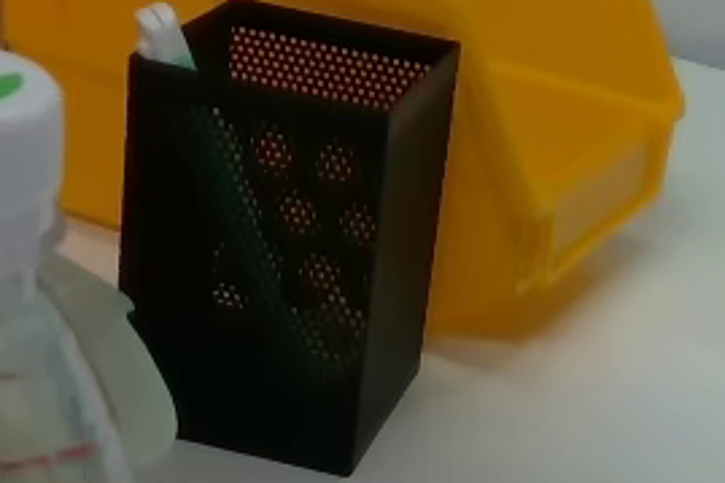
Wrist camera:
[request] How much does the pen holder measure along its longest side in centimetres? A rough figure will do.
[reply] ~13 centimetres
